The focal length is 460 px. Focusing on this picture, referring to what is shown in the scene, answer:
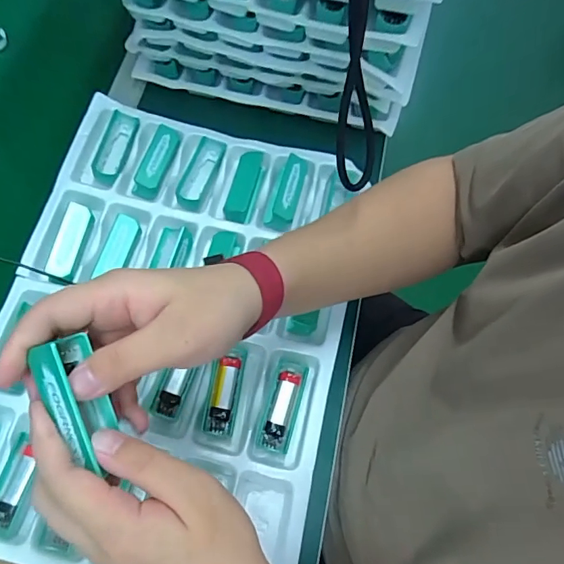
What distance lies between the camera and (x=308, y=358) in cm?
41.1

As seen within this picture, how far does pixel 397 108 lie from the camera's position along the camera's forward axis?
537 millimetres

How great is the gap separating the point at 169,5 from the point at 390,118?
0.852 feet

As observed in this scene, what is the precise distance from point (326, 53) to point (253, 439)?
381mm

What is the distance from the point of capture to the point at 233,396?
0.394 m

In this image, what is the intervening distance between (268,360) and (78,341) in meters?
0.202

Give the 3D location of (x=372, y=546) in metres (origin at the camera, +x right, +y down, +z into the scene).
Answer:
(0.071, 0.214, 0.349)

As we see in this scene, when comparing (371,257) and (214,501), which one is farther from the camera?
(371,257)

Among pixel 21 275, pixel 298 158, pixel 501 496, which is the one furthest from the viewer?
pixel 298 158

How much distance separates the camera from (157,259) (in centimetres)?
46.3

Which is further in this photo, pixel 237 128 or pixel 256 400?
pixel 237 128

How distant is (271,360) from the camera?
1.351 ft

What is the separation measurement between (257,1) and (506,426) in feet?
1.398

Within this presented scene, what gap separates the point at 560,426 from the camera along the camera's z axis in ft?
0.743

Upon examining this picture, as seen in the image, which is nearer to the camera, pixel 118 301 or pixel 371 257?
pixel 118 301

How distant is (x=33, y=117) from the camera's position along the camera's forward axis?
3.039ft

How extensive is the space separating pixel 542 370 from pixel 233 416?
23.7 centimetres

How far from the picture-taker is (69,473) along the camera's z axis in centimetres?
20.4

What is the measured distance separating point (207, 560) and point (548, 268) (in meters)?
0.246

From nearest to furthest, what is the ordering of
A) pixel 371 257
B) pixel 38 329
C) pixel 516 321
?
pixel 38 329, pixel 516 321, pixel 371 257

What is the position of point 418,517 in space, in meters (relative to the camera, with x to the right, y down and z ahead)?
(0.094, 0.168, 0.313)

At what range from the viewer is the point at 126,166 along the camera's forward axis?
0.491m

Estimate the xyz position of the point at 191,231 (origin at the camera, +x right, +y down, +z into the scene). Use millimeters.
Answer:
(-96, -46, 467)
